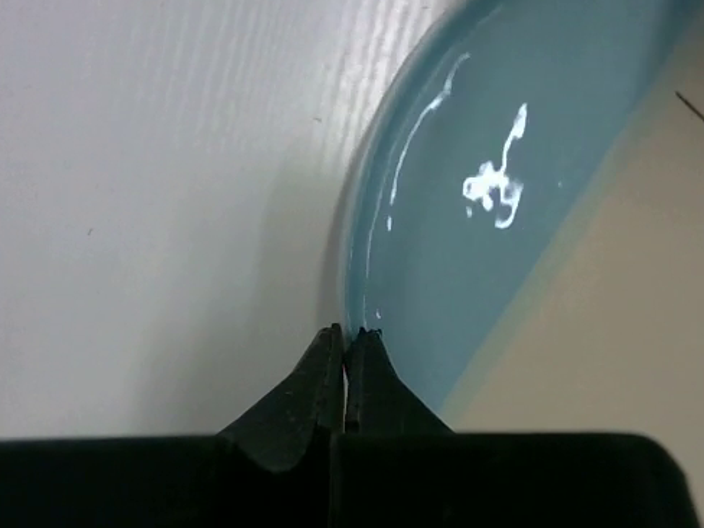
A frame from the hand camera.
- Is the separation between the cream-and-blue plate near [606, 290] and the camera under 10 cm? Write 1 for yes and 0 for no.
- 0
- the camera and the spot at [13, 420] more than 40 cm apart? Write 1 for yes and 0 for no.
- 0
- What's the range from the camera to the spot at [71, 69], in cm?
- 17.1 cm
